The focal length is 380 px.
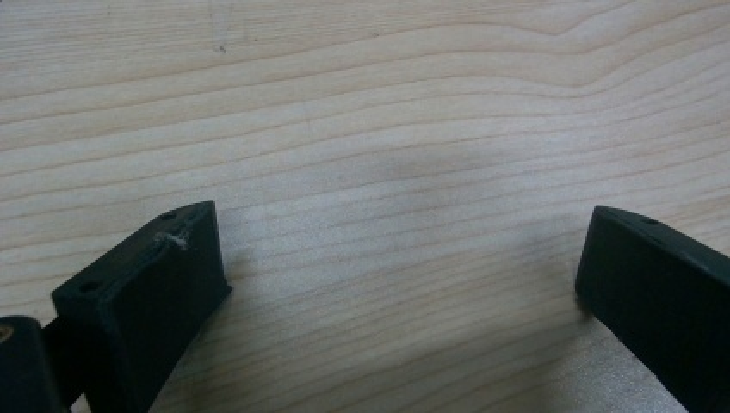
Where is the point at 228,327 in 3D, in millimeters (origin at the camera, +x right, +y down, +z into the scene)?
(-35, 31, 94)

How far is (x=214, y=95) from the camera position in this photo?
123 millimetres

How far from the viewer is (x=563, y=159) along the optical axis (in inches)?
4.50

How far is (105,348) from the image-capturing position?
0.184ft

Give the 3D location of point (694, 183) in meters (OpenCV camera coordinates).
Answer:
(0.099, -0.007, 0.111)

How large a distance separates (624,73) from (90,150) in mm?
178

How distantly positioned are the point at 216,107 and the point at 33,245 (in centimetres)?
6.4

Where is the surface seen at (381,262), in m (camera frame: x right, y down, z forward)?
(0.004, 0.015, 0.101)

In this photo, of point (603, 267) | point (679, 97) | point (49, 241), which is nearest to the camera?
point (603, 267)

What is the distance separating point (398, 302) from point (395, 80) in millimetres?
74

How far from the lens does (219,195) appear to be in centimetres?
10.9

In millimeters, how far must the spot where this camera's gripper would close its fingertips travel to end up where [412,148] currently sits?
26

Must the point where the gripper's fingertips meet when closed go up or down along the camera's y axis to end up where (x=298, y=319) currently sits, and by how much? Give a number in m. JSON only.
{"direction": "down", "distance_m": 0.021}

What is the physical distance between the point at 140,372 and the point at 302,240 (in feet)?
0.165

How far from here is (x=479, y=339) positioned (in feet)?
0.304

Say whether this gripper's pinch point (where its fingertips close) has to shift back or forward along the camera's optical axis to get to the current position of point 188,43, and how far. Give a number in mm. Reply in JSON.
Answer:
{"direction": "forward", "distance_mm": 19}

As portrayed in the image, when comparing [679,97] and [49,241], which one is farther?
[679,97]

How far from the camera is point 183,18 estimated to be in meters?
0.139

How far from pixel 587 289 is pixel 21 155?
0.165 metres

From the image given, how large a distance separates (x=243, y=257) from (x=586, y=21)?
5.82 inches

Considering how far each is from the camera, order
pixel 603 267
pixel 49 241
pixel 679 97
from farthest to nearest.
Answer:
pixel 679 97
pixel 49 241
pixel 603 267

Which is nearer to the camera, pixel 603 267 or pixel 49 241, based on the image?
pixel 603 267

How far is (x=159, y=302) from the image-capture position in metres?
0.065

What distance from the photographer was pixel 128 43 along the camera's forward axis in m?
0.133

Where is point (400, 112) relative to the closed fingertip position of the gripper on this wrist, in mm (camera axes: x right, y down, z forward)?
(2, -38, 8)

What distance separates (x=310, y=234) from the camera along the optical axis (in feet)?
0.341

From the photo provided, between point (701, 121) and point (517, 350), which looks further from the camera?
point (701, 121)
